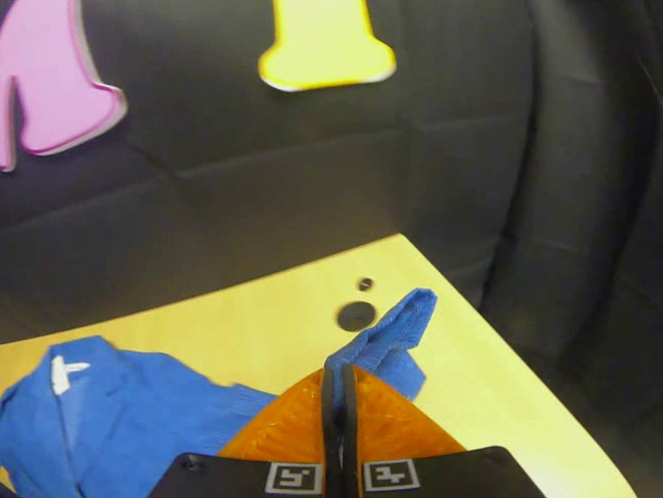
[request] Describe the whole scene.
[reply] A light yellow tabletop with a dark round disc near its far edge holds a blue cloth garment, part of which sticks up by the gripper's orange fingers. Behind the table hangs a black sheet, with part of a pink shape and part of a yellow shape at the top.
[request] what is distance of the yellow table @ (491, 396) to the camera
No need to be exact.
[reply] 11 inches
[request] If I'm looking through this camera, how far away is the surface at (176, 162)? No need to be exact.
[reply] 14 inches
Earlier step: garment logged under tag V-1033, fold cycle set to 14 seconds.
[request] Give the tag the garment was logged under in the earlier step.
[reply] V-1033
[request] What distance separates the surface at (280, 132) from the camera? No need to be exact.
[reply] 15 inches
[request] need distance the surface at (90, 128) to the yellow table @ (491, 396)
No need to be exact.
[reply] 23 inches
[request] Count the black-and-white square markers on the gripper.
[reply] There are two black-and-white square markers on the gripper.
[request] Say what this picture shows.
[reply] A gripper with orange fingers is at a piece of blue clothing lying on a light yellow tabletop, with a dark sheet behind it.
